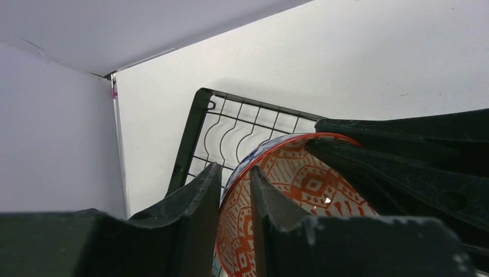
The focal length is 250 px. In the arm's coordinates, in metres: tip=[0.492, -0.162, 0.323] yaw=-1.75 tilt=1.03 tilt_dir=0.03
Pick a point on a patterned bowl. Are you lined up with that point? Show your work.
Patterned bowl: pixel (306, 180)
Going straight down, the gripper lands at: (299, 169)
Error right in the image ≈ 0.035 m
Error up in the image ≈ -0.009 m
Image right, in the arm's axes = (cos(yaw), sin(yaw)) = (cos(-1.75), sin(-1.75)) = (-0.178, -0.984)
Image up, in the arm's axes = (-sin(yaw), cos(yaw)) = (0.984, -0.178)
Move = error right × image right + error up × image up = 0.035 × (-0.178, -0.984) + (-0.009) × (0.984, -0.178) = (-0.015, -0.033) m
New position = tip + move = (0.492, -0.162) + (-0.015, -0.033) = (0.477, -0.195) m
Length of the move = √((-0.015)² + (-0.033)²) = 0.036 m
Lined up (within 0.02 m)? 0.036 ≥ 0.02, so no
